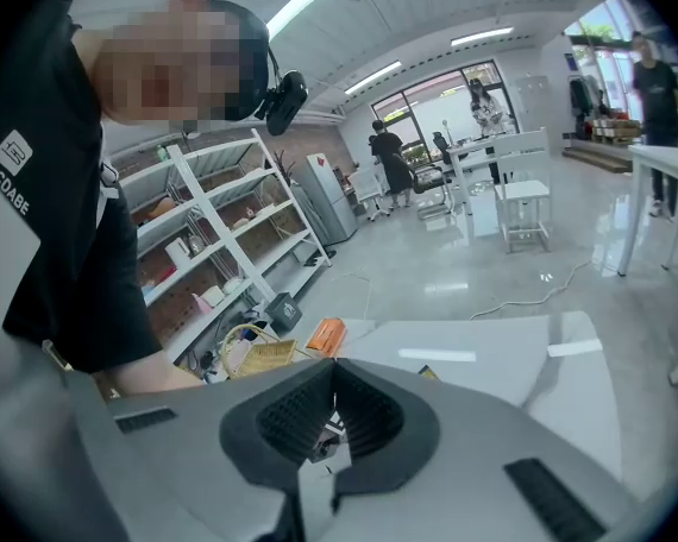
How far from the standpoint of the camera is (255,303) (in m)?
2.046

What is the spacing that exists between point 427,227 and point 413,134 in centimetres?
380.2

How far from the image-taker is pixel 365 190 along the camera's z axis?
2993 mm

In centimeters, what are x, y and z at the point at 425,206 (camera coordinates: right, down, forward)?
(143.2, -108.0, 273.2)

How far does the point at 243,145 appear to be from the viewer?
159.8 cm

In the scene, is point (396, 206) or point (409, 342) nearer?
point (409, 342)

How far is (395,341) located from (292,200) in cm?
196.7

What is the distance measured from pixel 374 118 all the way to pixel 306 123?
195.8 centimetres

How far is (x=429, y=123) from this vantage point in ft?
11.656

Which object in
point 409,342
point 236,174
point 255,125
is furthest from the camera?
point 255,125

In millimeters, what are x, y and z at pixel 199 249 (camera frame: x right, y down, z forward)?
(-1261, -201, 1377)

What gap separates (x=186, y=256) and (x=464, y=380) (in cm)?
193.6

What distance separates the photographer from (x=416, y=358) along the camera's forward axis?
1.540ft

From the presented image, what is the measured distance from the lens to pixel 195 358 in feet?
4.581

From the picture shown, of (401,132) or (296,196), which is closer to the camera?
(296,196)

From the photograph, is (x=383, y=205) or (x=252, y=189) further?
(x=383, y=205)

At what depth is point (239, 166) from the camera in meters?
2.097

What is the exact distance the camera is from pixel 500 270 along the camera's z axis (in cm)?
102.2

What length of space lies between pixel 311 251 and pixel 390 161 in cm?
207.2

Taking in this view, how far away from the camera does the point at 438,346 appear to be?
46.5 centimetres

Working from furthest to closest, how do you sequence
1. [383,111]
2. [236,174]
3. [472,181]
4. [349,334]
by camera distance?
[383,111], [472,181], [236,174], [349,334]

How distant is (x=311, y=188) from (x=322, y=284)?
1.568 metres

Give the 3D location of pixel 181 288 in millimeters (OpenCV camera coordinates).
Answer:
(-1623, 175, 1495)
